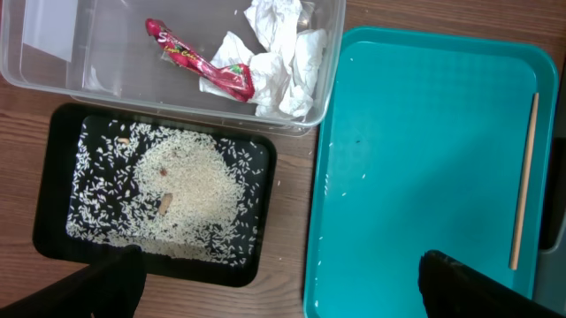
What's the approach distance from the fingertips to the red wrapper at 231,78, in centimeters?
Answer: around 27.9 centimeters
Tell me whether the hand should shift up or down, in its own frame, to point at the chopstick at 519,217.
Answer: down
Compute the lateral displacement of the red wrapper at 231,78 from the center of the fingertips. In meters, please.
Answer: left by 0.063 meters
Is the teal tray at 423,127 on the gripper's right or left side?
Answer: right
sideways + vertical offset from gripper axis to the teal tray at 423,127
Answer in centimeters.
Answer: right by 18.7 centimeters and down by 5.8 centimeters
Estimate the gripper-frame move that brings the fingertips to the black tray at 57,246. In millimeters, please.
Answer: left by 294 millimeters, down by 193 millimeters and forward by 211 millimeters
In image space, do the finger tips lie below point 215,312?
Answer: no
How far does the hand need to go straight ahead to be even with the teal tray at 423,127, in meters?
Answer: around 0.294 meters
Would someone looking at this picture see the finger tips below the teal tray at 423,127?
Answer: yes
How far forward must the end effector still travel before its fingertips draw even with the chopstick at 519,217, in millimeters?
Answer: around 241 millimeters
